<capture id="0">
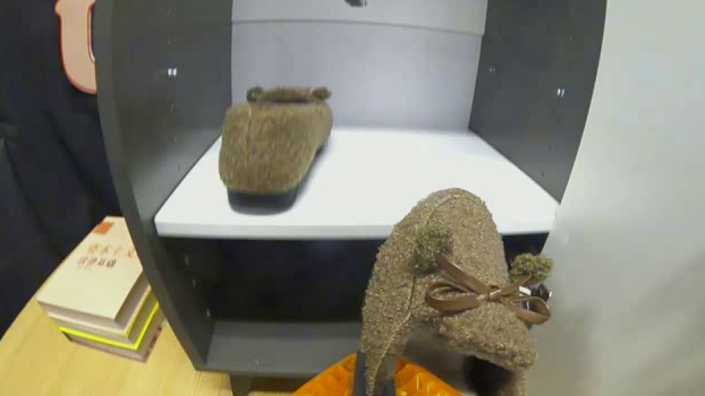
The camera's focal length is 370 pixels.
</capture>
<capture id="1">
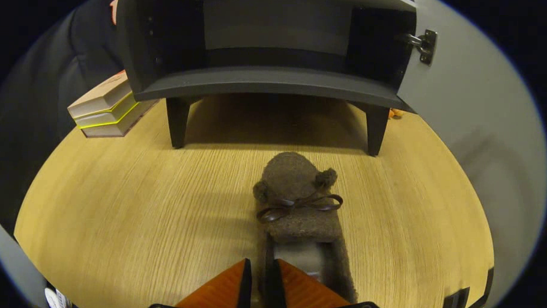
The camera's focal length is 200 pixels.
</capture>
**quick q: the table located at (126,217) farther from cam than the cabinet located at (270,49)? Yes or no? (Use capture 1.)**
no

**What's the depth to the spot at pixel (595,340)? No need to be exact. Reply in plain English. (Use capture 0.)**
The distance from the camera to the spot at pixel (595,340) comes out to 218 mm.

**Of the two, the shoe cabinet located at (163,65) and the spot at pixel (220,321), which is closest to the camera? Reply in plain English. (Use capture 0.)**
Comparing how far the shoe cabinet located at (163,65) and the spot at pixel (220,321) are from the camera, the nearer is the shoe cabinet located at (163,65).

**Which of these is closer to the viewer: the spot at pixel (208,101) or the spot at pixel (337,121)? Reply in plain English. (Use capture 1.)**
Of the spot at pixel (208,101) and the spot at pixel (337,121), the camera is closer to the spot at pixel (337,121).

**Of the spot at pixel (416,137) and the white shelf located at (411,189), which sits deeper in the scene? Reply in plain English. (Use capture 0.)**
Seen from the camera, of the spot at pixel (416,137) and the white shelf located at (411,189) the further one is the spot at pixel (416,137).

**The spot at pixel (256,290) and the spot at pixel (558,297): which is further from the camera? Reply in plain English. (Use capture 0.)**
Between the spot at pixel (558,297) and the spot at pixel (256,290), the one that lies farther from the camera is the spot at pixel (256,290).

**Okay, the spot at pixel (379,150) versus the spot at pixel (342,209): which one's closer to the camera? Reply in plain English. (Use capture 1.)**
Weighing the spot at pixel (379,150) against the spot at pixel (342,209) for camera distance, the nearer is the spot at pixel (342,209).

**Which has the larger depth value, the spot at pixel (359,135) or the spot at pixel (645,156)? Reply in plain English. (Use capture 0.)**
Comparing the spot at pixel (645,156) and the spot at pixel (359,135), the more distant object is the spot at pixel (359,135).

